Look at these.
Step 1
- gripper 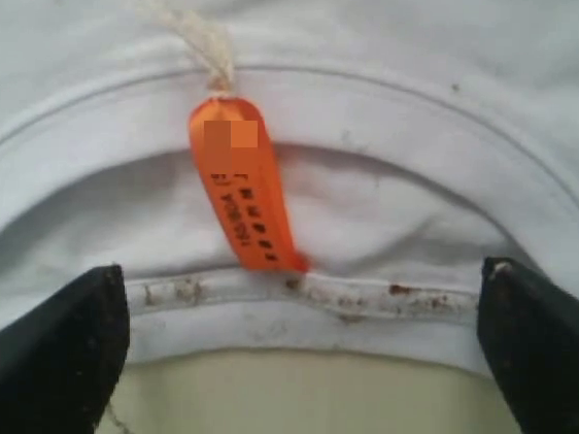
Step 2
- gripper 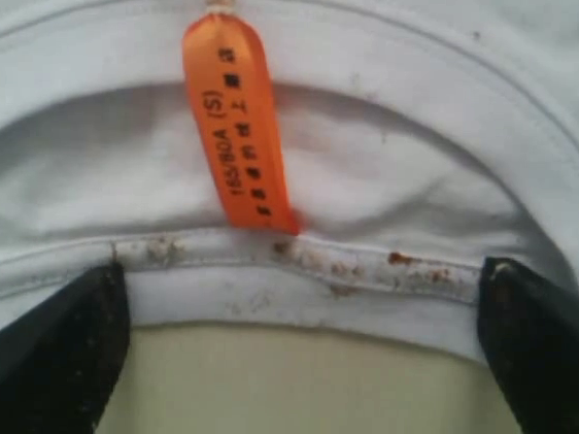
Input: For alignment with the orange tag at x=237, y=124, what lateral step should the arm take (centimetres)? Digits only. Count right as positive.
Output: -1.3
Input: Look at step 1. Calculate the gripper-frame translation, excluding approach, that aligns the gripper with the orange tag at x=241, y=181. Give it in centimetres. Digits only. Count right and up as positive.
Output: [-1.3, 3.0]
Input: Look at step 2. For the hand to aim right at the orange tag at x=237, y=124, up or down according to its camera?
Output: up
